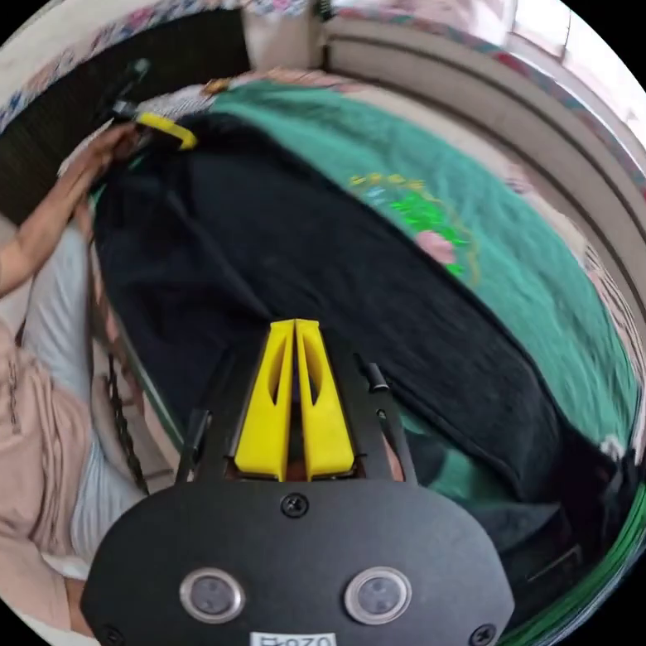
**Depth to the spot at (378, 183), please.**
383 mm.

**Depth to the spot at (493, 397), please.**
260 mm.

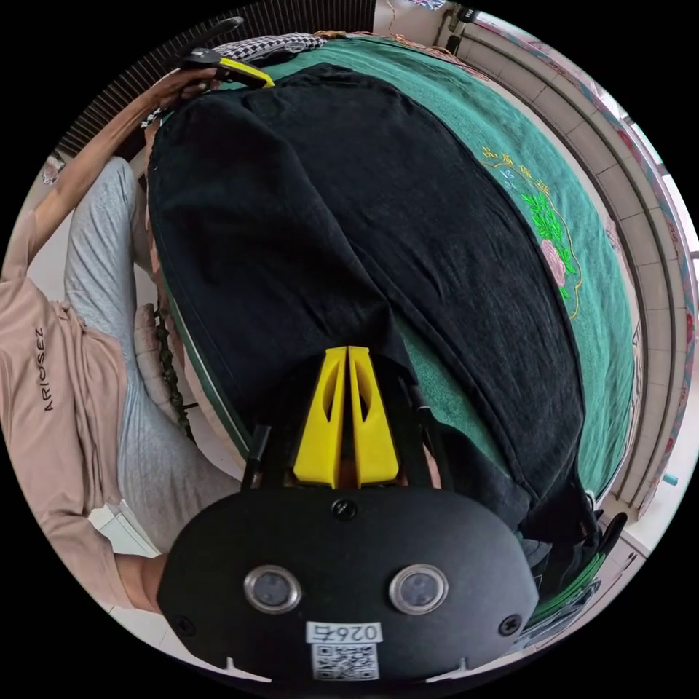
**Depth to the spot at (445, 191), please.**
166 mm.

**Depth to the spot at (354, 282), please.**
168 mm.

